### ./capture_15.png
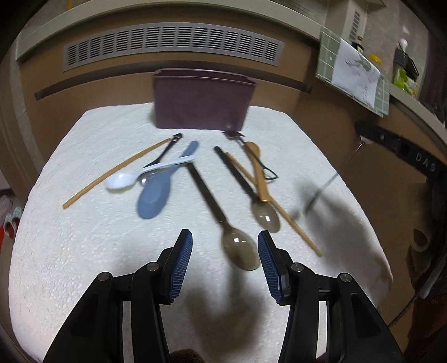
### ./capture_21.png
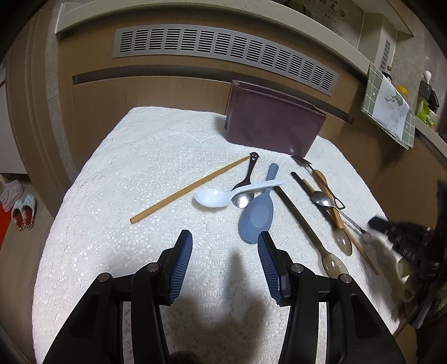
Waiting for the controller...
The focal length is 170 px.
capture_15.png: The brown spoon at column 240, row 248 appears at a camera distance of 16.1 centimeters.
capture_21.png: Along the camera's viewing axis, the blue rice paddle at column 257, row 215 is 18.0 centimeters out.
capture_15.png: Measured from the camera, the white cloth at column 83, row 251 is 12.9 centimeters away.
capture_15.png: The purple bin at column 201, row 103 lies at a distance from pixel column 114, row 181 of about 19.7 centimeters.
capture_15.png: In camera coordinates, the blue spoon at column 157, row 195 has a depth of 18.3 centimeters.
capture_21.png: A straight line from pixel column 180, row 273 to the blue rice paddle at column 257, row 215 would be 11.4 centimeters long.
